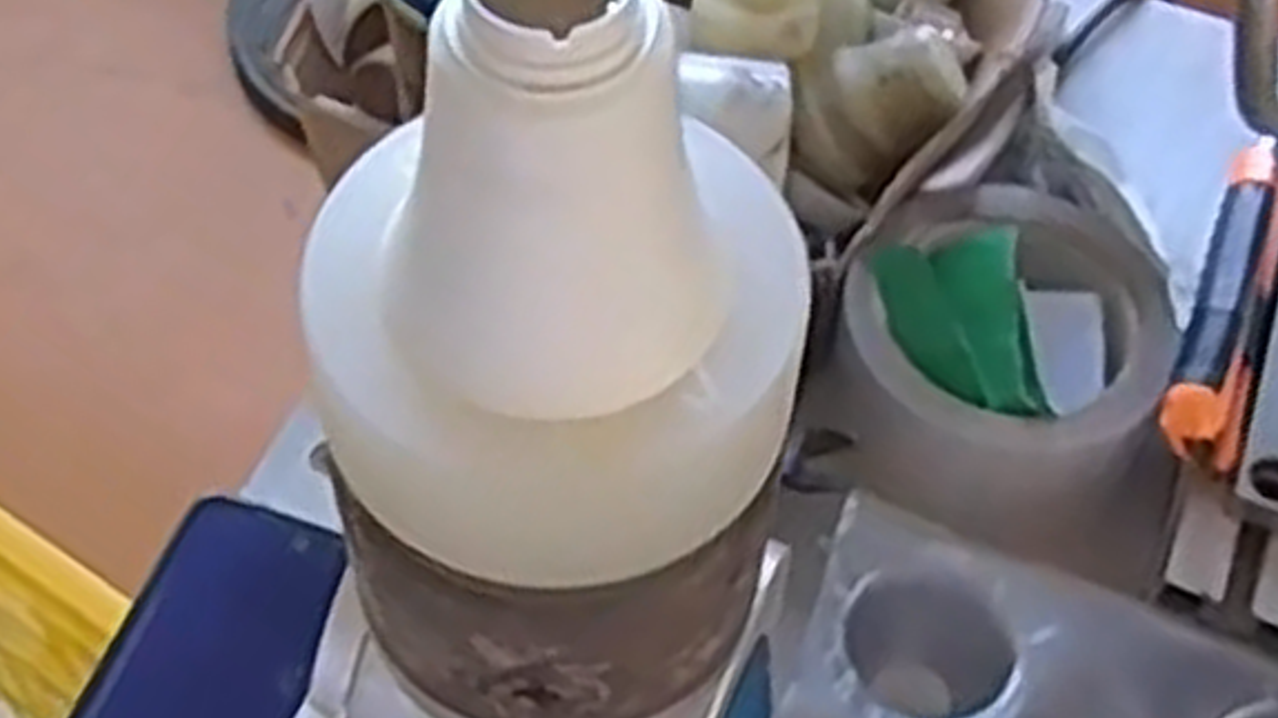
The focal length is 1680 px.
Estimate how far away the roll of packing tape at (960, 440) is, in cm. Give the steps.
Edge pixels: (818, 367), (1171, 367)
Physical size: about 10.9 cm
Size in the image = 1171 - 818 = 353 px
Distance = focal length * physical size / size in the image = 1680 * 10.9 / 353 = 51.9 cm
